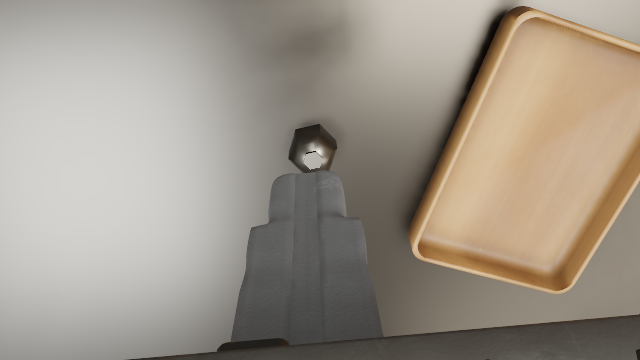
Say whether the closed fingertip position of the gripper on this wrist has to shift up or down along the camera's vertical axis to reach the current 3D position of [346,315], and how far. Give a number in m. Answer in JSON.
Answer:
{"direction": "down", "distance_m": 0.019}

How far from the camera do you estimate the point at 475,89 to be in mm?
265

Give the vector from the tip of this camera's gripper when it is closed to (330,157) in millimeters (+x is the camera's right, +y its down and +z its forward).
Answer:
(9, -18, 111)

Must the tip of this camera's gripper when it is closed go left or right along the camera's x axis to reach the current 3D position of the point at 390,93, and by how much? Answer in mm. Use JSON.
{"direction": "right", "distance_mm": 40}

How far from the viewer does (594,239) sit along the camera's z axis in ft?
0.977

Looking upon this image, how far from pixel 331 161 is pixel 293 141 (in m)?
0.022

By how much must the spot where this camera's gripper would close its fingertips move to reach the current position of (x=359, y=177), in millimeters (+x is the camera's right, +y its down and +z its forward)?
(25, -8, 133)

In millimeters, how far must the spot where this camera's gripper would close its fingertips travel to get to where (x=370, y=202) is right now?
143

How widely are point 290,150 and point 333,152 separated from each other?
23 millimetres

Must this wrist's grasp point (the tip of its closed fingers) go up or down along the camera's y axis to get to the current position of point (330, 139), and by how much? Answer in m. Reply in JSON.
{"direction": "up", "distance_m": 0.027}

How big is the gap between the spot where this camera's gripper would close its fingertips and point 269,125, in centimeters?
12.5

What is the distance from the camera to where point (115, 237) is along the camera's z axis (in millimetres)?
309

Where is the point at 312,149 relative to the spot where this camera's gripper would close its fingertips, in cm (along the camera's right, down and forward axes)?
(0.0, -2.2, 10.6)

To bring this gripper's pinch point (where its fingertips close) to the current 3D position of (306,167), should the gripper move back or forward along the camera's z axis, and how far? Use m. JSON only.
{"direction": "forward", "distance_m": 0.110}

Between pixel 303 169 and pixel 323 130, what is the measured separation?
0.075 feet

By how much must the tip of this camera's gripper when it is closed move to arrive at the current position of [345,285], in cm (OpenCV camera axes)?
(0.8, 1.5, -5.6)

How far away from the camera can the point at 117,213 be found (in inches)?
11.90

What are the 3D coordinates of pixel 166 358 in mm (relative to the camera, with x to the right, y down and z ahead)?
(-22, 25, 76)

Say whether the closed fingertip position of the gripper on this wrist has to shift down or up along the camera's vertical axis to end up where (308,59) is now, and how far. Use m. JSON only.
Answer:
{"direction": "up", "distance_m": 0.066}

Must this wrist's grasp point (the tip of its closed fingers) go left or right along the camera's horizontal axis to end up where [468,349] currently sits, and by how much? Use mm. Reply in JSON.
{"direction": "right", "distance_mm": 23}
